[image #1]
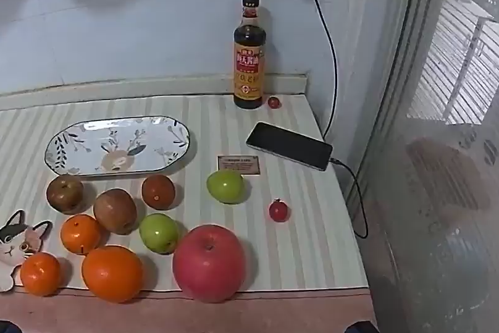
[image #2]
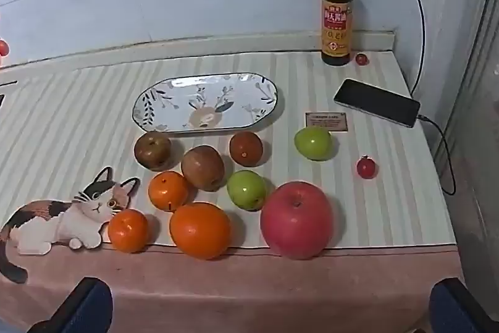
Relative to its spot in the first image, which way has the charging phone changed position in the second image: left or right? right
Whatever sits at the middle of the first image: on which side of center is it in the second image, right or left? right
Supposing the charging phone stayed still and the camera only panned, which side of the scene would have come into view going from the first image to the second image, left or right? left
